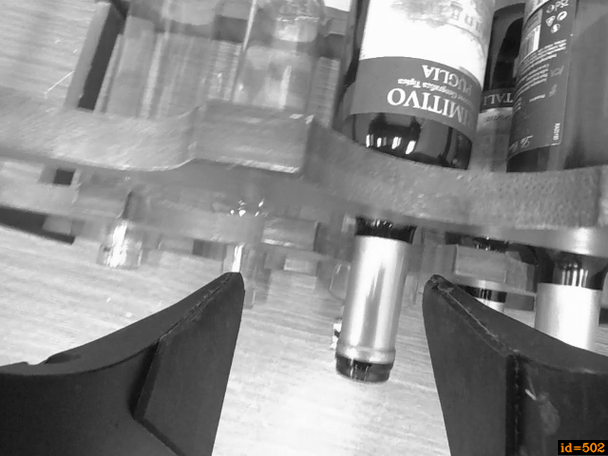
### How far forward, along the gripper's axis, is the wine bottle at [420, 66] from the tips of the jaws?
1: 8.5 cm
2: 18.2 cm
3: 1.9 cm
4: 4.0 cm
1

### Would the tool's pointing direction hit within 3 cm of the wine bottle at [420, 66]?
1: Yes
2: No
2

